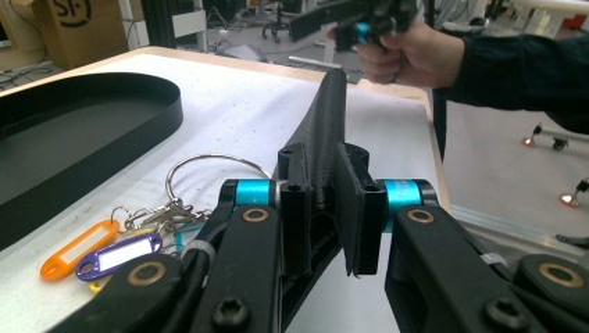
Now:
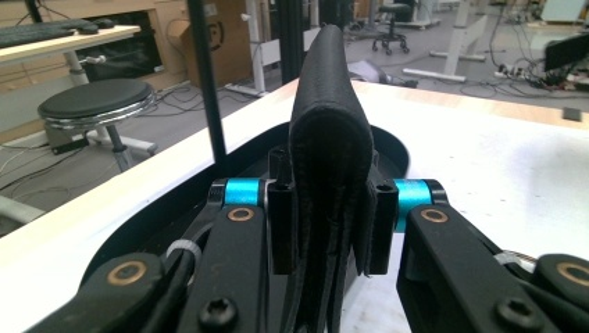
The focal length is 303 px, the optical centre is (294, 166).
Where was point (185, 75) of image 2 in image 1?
[44, 54]
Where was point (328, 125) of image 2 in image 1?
moved
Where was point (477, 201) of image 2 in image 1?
[234, 133]
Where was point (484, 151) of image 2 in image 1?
[262, 101]
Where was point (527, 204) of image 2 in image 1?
[270, 133]
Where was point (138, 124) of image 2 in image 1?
out of view
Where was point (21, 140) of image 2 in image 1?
out of view
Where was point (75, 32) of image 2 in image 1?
out of view
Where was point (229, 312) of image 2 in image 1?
on the gripper
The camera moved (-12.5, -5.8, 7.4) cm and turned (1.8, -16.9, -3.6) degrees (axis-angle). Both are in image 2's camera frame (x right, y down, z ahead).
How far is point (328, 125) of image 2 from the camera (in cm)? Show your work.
Match in image 1: it moved, so can't triangulate
Estimated depth: about 7.4 cm
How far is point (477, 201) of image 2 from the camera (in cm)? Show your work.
Match in image 1: (234, 133)
Lens distortion: small
With the camera's turn undone = (234, 133) rotated by (-1.8, 16.9, 3.6) degrees = (326, 142)
Shift in x = 326 - 477 = -151 px
Pixels from centre = 326 - 294 = 32 px
Depth = (focal length * move right - pixels from centre * move ahead) / shift = (303 * (-12.5) - 32 * 7.4) / (-151) = (-3787.5 - 236.8) / (-151) = -4024.3 / (-151) = 26.7 cm
